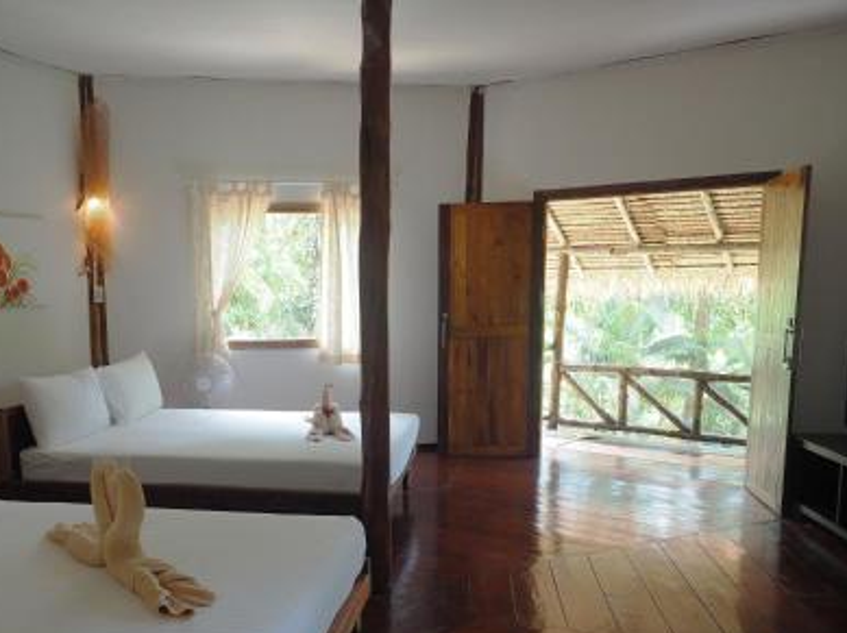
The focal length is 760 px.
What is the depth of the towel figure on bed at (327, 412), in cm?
408.6
